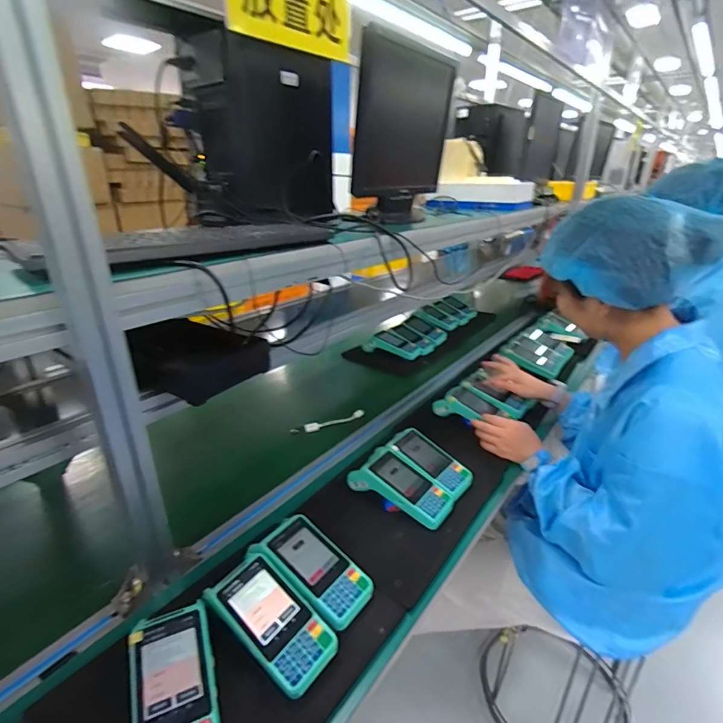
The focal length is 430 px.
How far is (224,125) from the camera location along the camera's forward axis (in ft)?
2.779

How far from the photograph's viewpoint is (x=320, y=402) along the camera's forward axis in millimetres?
1407

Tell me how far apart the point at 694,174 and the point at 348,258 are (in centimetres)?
93.0

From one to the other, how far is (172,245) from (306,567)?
1.563 ft

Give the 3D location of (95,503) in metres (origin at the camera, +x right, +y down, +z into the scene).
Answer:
(-0.492, 0.261, 0.788)

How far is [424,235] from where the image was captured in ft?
3.319

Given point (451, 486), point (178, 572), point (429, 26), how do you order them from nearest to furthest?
point (178, 572) < point (451, 486) < point (429, 26)

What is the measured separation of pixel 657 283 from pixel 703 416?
0.194 m

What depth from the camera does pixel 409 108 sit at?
107.8 cm

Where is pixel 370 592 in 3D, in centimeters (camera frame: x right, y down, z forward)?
(1.2, 30.7, 56.7)

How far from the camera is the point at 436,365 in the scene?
1.332 meters

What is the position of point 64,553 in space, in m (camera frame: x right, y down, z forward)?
(-0.519, 0.336, 0.746)

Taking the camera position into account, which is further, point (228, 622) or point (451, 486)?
point (451, 486)

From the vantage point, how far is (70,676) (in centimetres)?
49.2

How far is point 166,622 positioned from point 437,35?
90.77 inches

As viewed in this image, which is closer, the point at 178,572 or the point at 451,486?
the point at 178,572

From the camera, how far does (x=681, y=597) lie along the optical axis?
0.694 m

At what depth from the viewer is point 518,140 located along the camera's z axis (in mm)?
1693

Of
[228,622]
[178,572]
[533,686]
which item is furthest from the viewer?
[533,686]

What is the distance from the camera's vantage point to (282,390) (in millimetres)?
1318

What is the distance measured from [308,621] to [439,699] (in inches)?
36.91

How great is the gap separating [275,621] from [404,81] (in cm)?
113.5
